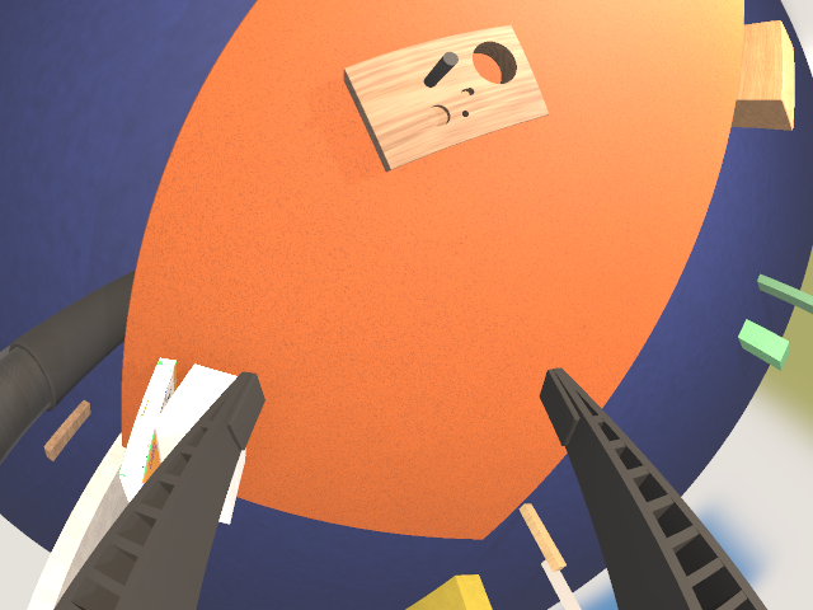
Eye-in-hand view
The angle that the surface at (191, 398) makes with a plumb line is 0 deg.
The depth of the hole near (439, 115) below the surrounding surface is 0.2 inches.
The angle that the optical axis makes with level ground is 67 deg.
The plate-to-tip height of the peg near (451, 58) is 1.7 inches.
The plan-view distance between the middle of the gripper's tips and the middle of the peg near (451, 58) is 5.6 inches.
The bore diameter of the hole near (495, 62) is 1.3 inches.
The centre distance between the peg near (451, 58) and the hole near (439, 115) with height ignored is 1.0 inches.
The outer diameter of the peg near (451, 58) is 0.3 inches.
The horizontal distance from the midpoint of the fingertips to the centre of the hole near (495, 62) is 7.1 inches.
